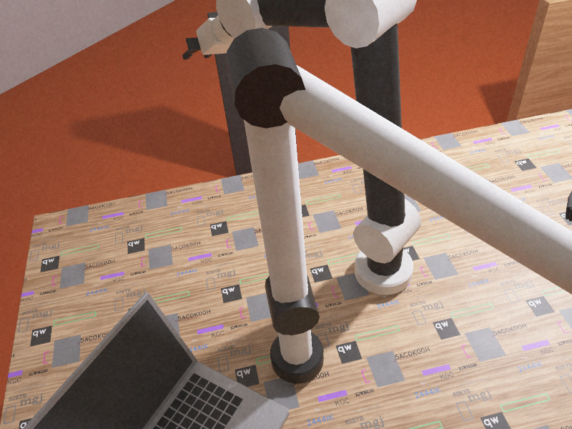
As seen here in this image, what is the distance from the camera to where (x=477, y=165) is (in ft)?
4.534

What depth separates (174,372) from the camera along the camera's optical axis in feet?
3.209

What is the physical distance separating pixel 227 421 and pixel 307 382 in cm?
16.1

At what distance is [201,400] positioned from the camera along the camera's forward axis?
3.167 feet

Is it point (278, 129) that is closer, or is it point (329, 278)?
point (278, 129)

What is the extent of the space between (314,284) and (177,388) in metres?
0.353

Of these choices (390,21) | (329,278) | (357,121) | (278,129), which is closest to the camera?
(357,121)

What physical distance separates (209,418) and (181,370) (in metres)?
0.105

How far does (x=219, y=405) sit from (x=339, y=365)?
234 mm

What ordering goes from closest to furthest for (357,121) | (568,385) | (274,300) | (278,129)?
(357,121) < (278,129) < (274,300) < (568,385)

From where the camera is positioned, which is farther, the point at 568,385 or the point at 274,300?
the point at 568,385

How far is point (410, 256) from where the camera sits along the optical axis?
118.4 cm

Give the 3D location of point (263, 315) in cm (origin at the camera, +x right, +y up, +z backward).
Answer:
(-4.7, -21.0, -109.9)

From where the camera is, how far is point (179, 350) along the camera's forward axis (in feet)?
3.232

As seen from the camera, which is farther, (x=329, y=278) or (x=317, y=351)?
(x=329, y=278)

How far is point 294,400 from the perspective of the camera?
966 millimetres

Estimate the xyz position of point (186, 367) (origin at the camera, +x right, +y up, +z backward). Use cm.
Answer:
(-18.7, -28.8, -100.1)

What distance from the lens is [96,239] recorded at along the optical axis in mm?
1289

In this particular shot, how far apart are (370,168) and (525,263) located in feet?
0.658

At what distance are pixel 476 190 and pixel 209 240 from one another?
800 millimetres

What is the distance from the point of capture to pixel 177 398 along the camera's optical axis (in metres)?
0.970

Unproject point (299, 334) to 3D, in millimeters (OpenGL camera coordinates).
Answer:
(24, -207, -909)

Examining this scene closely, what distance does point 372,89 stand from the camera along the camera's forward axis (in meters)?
0.825
